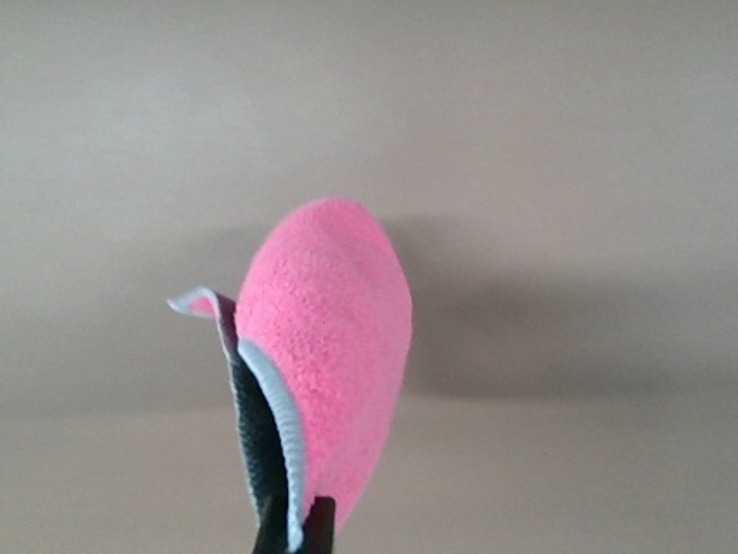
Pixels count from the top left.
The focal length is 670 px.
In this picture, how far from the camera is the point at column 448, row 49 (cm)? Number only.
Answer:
44.4
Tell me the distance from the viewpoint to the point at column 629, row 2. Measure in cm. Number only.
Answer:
43.1
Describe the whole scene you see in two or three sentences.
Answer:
A soft, fuzzy pink cloth with a pale blue stitched edge and a dark side is bunched up at the tips of my dark gripper. Behind it is a plain greyish-beige surface with soft shadows, and nothing else is clearly visible.
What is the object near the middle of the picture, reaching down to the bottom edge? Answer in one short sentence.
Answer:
It is a folded pink cloth with pale blue edging.
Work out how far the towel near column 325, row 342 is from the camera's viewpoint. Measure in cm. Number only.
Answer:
19.5
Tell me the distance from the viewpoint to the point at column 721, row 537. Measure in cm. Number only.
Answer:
47.3
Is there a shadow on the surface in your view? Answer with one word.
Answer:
Yes
